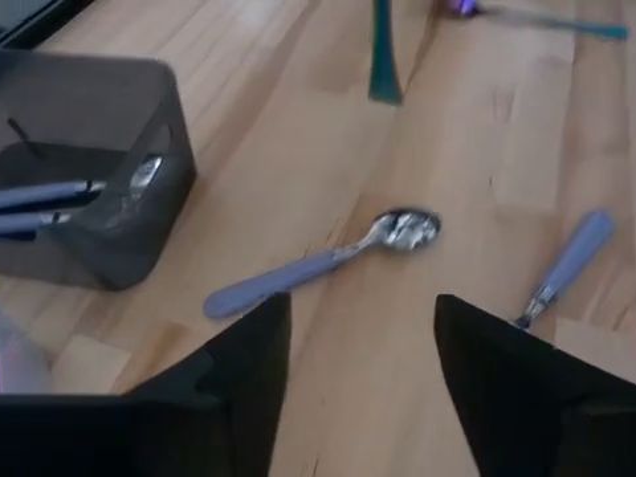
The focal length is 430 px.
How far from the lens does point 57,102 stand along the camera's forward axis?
1.092 ft

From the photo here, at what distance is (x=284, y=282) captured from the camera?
27.3 cm

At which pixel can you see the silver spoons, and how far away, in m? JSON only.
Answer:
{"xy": [321, 263], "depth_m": 0.278}

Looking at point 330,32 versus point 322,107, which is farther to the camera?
point 330,32

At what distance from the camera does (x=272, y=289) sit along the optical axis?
272 mm

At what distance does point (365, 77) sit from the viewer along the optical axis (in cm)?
39.7

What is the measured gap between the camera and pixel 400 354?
248mm

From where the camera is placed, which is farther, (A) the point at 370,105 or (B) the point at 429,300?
(A) the point at 370,105

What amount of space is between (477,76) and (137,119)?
29.5cm

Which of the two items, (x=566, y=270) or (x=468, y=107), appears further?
(x=468, y=107)

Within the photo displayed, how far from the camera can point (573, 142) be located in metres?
0.335

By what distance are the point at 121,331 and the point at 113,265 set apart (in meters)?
0.042

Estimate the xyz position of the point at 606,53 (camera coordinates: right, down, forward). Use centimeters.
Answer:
(27.5, -17.6, 39.9)

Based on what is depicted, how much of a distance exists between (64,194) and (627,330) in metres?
0.388

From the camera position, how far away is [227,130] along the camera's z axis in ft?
1.205

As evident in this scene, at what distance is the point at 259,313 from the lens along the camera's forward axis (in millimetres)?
91

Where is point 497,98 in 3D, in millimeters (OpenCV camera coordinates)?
(157, -122, 370)

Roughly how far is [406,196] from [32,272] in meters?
0.257
